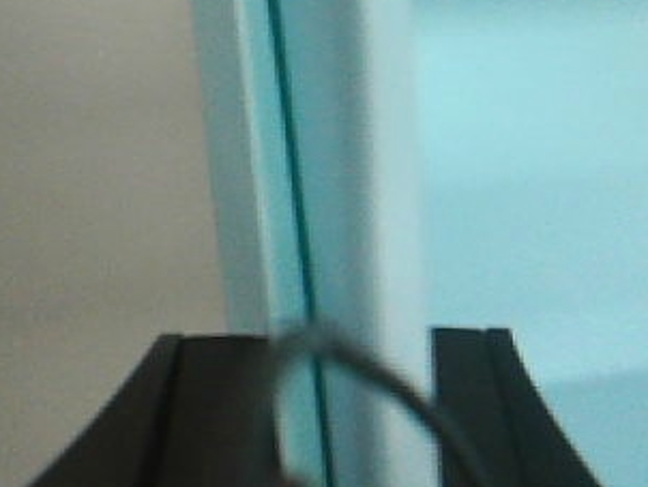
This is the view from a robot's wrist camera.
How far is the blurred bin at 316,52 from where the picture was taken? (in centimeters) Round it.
9 centimetres
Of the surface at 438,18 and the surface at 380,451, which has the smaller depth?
the surface at 380,451
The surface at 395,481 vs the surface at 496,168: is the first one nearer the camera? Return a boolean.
true
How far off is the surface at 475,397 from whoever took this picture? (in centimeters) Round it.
9 centimetres
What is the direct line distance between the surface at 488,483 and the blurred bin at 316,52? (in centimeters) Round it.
4 centimetres
